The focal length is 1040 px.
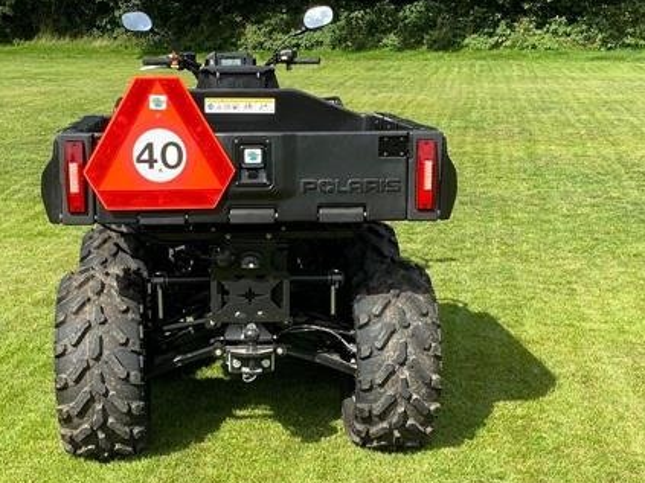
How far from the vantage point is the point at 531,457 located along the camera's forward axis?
13.9ft

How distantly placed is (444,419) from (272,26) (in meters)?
33.6

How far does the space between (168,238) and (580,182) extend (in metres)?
7.02

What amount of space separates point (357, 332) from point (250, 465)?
0.68 meters

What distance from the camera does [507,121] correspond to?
15.3 metres

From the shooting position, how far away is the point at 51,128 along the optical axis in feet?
47.9

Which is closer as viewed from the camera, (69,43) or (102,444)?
(102,444)

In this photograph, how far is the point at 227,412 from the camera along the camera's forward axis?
4655mm

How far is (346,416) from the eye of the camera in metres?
4.31

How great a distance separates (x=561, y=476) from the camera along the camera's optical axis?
4075mm

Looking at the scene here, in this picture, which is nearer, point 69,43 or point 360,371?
point 360,371

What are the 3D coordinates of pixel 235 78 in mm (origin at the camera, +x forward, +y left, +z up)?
(4578, 383, 712)

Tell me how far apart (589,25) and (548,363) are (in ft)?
100

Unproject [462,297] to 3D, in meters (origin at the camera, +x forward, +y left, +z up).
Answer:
(6.55, -0.87, -0.36)

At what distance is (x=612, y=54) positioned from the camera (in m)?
31.1

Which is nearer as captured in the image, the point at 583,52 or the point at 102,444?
the point at 102,444

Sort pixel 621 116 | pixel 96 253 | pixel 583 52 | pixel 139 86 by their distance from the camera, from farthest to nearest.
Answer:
pixel 583 52 → pixel 621 116 → pixel 96 253 → pixel 139 86

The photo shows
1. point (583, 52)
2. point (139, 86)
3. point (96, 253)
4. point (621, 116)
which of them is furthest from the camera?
point (583, 52)

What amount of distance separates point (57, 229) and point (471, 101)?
11.1m

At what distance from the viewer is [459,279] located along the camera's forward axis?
696 cm

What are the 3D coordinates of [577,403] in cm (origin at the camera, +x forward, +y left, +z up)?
(486, -118, -75)

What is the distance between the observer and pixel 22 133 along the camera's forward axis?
1409 cm

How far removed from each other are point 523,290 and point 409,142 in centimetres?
306
